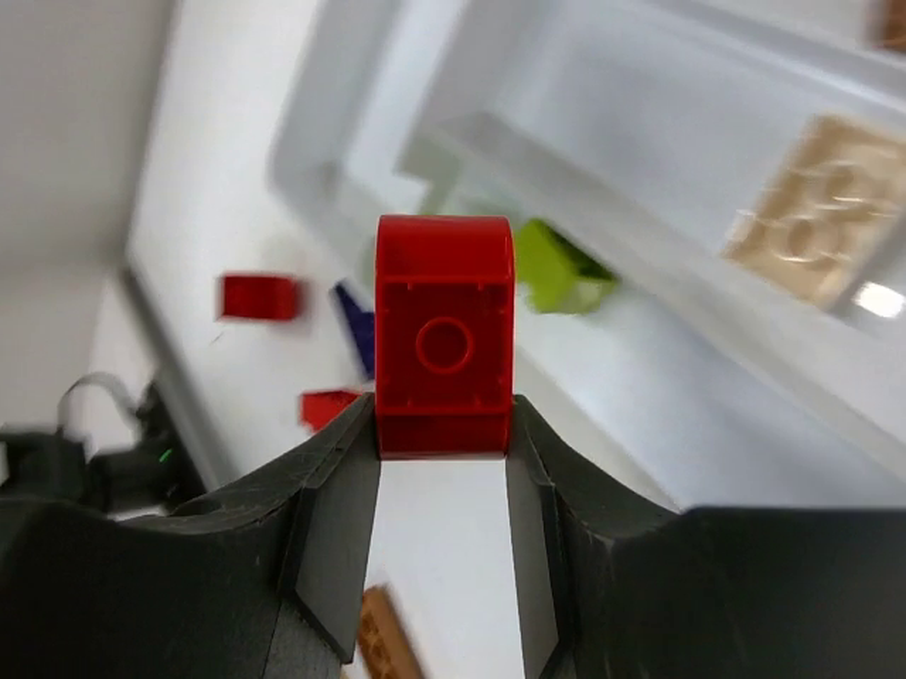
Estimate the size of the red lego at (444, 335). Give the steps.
Real size ≈ 5.4 cm
Endpoints: (444, 217), (444, 456)
Apparent size = 456 − 217 = 239 px
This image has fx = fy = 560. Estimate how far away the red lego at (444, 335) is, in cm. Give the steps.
Depth = focal length × real size / apparent size = 560 × 5.4 / 239 = 12.7 cm
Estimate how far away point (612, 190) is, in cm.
21.7
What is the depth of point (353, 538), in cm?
10.7
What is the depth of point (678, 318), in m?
0.199
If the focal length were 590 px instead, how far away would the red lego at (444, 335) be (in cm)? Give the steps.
Depth = focal length × real size / apparent size = 590 × 5.4 / 239 = 13.3 cm
